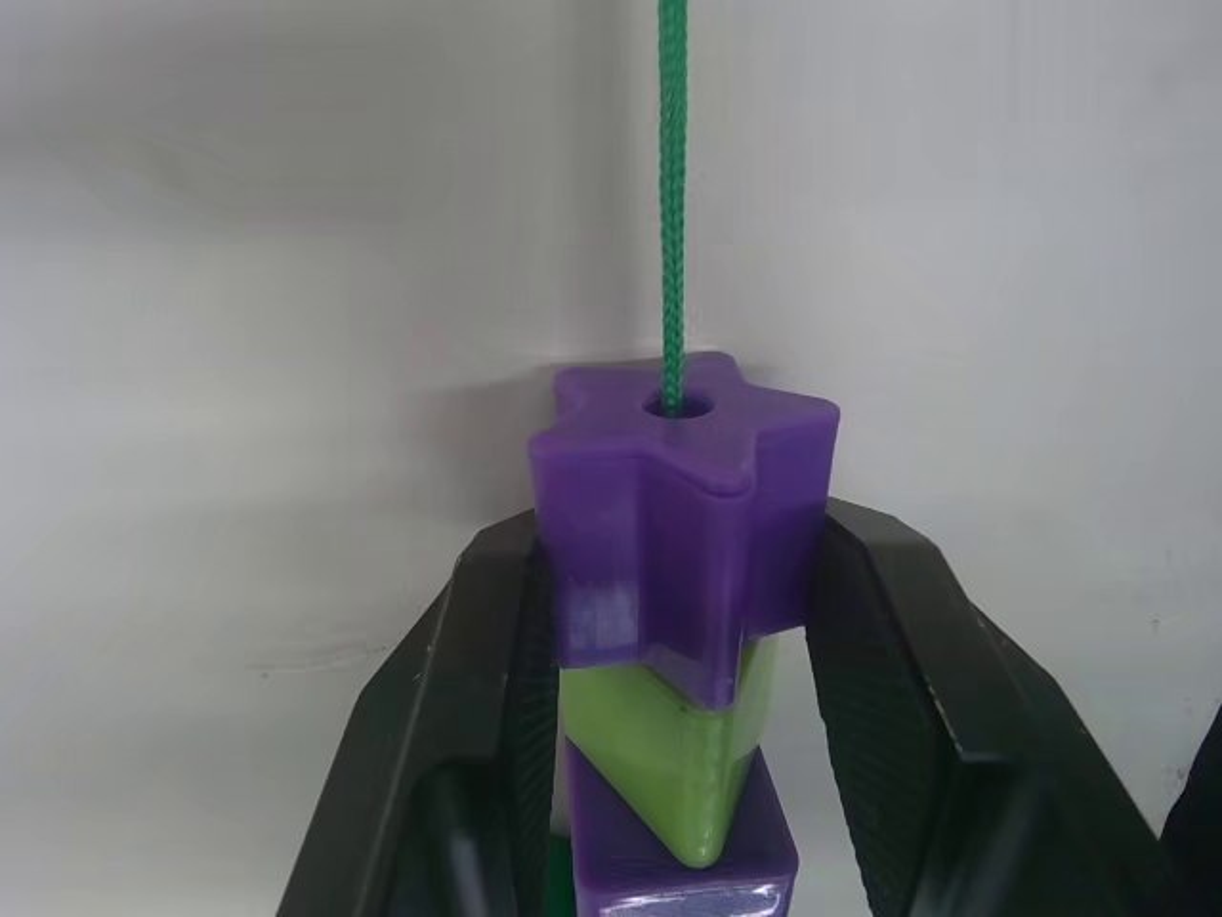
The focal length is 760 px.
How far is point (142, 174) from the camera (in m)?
0.082
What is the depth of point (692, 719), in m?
0.093
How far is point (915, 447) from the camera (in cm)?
10.6
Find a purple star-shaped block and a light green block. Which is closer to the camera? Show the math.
Purple star-shaped block: at (680, 524), depth ≈ 7.7 cm
Light green block: at (676, 759), depth ≈ 9.8 cm
Comparison: 7.7 < 9.8
Answer: purple star-shaped block
